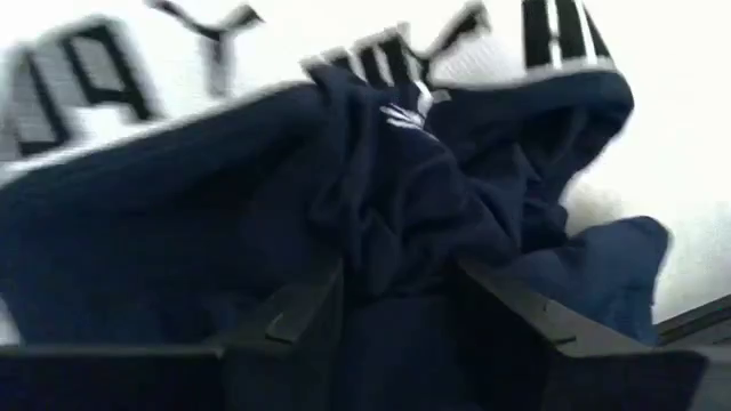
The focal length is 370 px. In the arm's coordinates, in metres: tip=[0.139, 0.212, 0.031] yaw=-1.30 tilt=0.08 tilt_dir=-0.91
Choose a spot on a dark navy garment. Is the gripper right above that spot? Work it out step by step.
Dark navy garment: at (377, 228)
Where the gripper would land: (398, 268)
Gap right in the picture ≈ -0.008 m
Gap up in the picture ≈ 0.016 m
Picture right, in the arm's axes = (cos(yaw), sin(yaw)) = (cos(-1.30), sin(-1.30)) = (0.267, -0.964)
Picture up, in the arm's axes = (-sin(yaw), cos(yaw)) = (0.964, 0.267)
Move = gap right × picture right + gap up × picture up = -0.008 × (0.267, -0.964) + 0.016 × (0.964, 0.267) = (0.013, 0.012) m
New position = tip + move = (0.139, 0.212) + (0.013, 0.012) = (0.152, 0.224) m
Distance to move = √(0.013² + 0.012²) = 0.018 m
Lined up (within 0.02 m)? 0.018 < 0.02, so yes
